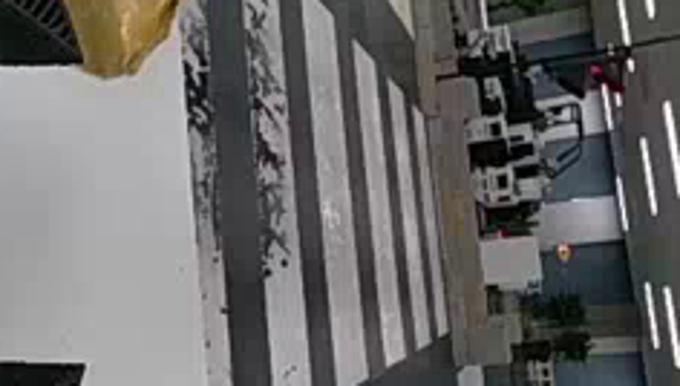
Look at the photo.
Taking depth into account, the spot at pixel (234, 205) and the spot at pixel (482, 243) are 6.72 m apart.
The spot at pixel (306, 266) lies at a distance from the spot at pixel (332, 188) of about 0.67 m.
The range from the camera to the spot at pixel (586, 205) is 13.99 m.
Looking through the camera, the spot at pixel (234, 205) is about 2.40 m away.
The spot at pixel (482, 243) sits 8.67 m from the camera.
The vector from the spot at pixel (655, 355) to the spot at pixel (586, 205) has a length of 3.52 m.
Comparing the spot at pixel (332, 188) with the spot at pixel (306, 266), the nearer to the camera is the spot at pixel (306, 266).
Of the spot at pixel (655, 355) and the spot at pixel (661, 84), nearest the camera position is the spot at pixel (661, 84).
